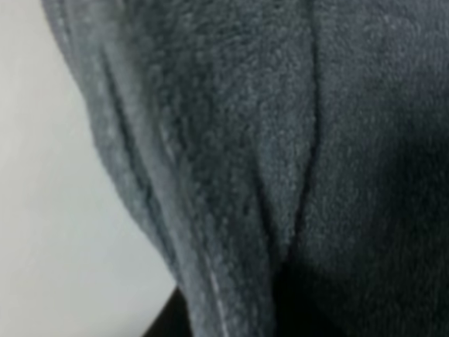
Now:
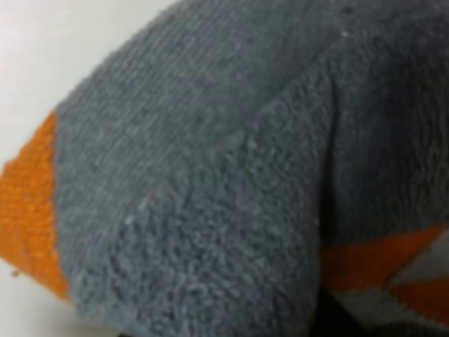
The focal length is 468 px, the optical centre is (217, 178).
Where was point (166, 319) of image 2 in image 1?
moved
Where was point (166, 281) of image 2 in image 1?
moved
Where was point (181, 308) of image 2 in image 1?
moved
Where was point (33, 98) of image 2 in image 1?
[76, 321]
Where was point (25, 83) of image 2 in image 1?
[70, 307]
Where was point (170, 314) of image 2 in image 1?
moved
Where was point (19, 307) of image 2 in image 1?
out of view
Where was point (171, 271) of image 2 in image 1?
moved
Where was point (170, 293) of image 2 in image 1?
moved
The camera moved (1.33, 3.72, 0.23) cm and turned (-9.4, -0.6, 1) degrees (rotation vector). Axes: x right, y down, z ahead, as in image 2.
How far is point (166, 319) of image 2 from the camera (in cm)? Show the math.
Same point in image 1: it moved, so can't triangulate
Depth by eye: about 8.7 cm
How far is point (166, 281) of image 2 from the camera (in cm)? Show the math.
Same point in image 1: it moved, so can't triangulate
Depth by eye: about 8.8 cm
